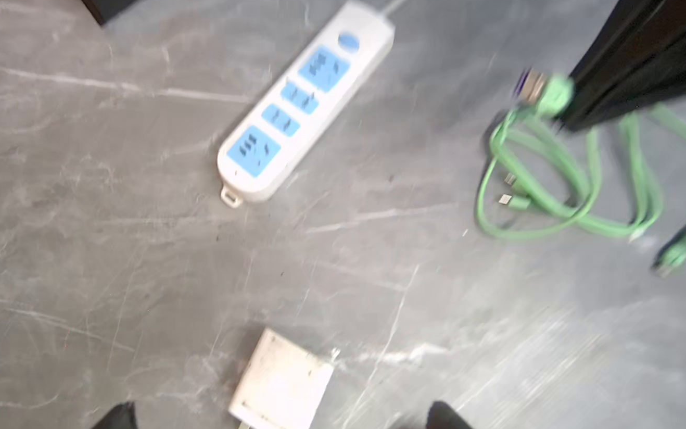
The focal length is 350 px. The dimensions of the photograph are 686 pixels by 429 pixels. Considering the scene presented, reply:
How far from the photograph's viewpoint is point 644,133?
1.109ft

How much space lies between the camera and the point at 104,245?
0.877ft

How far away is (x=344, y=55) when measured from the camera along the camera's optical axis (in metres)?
0.304

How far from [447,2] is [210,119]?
0.822ft

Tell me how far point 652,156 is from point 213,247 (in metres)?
0.364

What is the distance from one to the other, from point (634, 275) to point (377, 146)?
211 mm

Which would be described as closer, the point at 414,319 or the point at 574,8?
the point at 414,319

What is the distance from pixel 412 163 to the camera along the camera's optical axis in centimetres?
31.3

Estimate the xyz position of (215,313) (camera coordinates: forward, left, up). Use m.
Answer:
(0.262, 0.102, -0.073)

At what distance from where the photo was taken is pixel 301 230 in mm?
288

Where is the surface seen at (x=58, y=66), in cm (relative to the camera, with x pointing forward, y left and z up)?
(31.1, 28.5, 14.0)

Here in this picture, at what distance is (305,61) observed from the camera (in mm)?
302

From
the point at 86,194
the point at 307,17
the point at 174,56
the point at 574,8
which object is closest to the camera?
the point at 86,194

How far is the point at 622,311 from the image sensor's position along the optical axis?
0.294 meters

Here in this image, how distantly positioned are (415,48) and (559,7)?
139 millimetres

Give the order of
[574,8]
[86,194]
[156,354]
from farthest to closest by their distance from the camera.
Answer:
[574,8]
[86,194]
[156,354]

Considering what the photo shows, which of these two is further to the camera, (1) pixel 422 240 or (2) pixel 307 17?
(2) pixel 307 17

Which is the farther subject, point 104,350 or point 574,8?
point 574,8

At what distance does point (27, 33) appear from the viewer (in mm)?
319

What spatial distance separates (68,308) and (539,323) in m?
0.366

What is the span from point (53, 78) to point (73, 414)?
292mm

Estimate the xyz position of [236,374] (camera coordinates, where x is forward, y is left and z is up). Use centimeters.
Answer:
(25.2, 8.2, -11.3)

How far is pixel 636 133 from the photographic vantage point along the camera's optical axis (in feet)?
1.108
